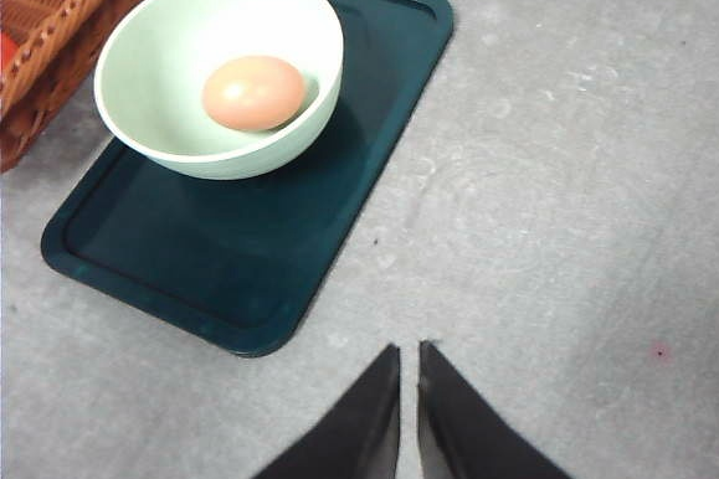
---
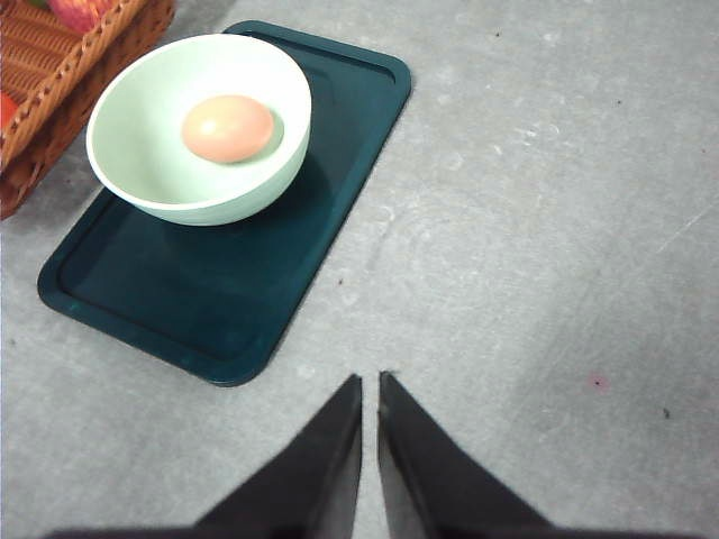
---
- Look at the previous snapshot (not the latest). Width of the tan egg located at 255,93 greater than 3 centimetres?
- Yes
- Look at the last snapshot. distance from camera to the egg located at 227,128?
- 32.7 centimetres
